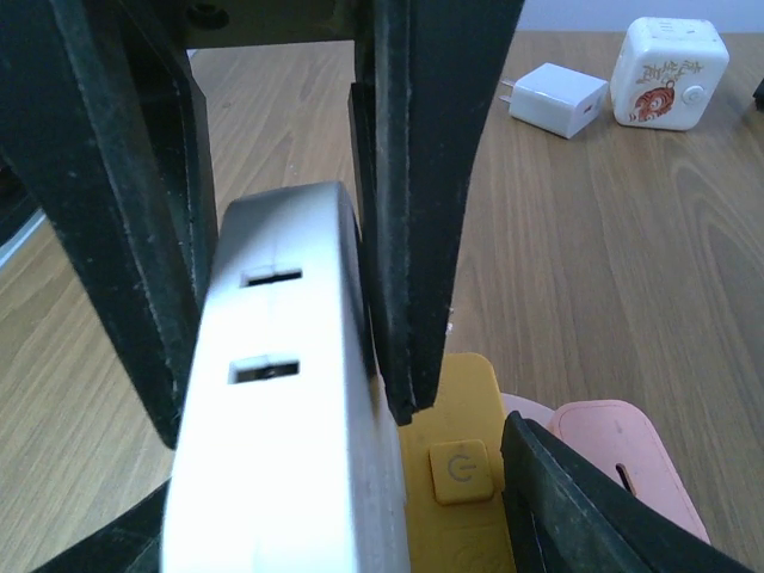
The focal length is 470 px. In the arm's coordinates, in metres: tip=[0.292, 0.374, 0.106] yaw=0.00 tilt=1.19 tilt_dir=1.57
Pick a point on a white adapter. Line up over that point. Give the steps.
White adapter: pixel (555, 98)
Spot straight below the gripper: (386, 448)
Error right in the picture ~ 0.120 m
Error up in the picture ~ 0.276 m
Picture right, in the arm's axes = (cos(yaw), sin(yaw)) = (cos(0.00), sin(0.00)) = (1.000, 0.000)
Picture up, in the arm's axes = (-sin(yaw), cos(yaw)) = (0.000, 1.000)
Move = error right * picture right + error up * picture up = 0.120 * (1.000, 0.000) + 0.276 * (0.000, 1.000) = (0.120, 0.276) m
Target = tip + move = (0.292, 0.374) + (0.120, 0.276) = (0.412, 0.650) m
Length of the move = sqrt(0.120**2 + 0.276**2) = 0.301 m
Already lined up (within 0.02 m)? 0.301 >= 0.02, so no
